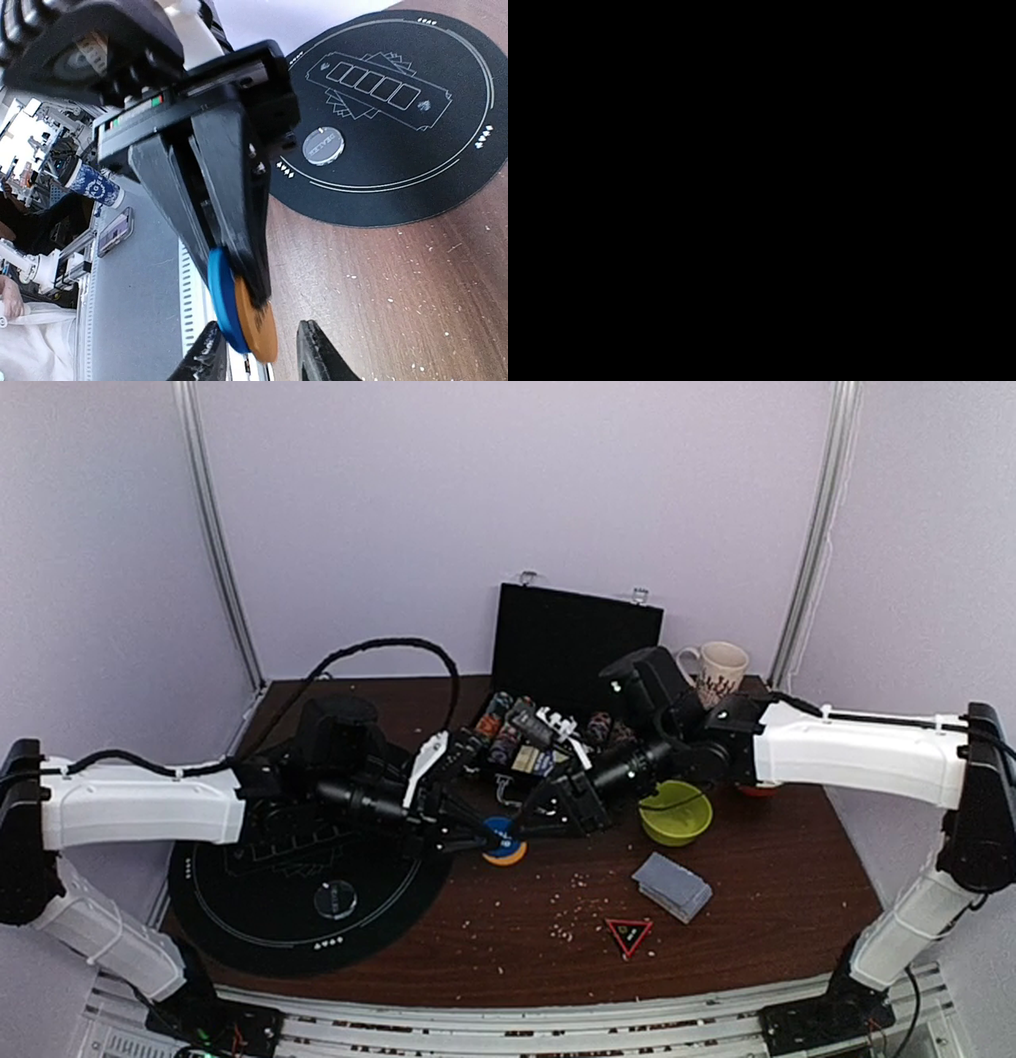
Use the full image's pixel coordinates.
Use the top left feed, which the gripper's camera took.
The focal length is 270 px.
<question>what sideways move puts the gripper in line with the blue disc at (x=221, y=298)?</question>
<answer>0.6 in to the left.</answer>
